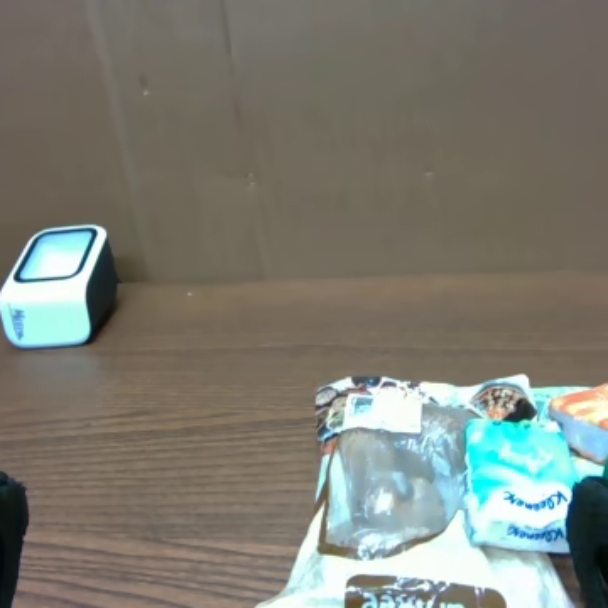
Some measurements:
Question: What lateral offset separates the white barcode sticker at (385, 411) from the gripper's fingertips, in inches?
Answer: Right by 2 in.

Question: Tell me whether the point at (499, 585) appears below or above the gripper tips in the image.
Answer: Below.

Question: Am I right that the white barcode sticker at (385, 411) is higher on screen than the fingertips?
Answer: Yes.

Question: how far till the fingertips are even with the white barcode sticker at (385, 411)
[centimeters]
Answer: About 22 cm.

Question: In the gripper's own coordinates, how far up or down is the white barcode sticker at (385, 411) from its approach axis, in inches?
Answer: Down by 5 in.

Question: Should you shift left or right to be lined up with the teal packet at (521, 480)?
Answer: Right.

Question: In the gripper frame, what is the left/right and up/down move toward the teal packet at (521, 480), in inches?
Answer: Right by 4 in; down by 5 in.

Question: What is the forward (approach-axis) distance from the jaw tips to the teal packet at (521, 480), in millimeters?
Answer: About 134 mm.

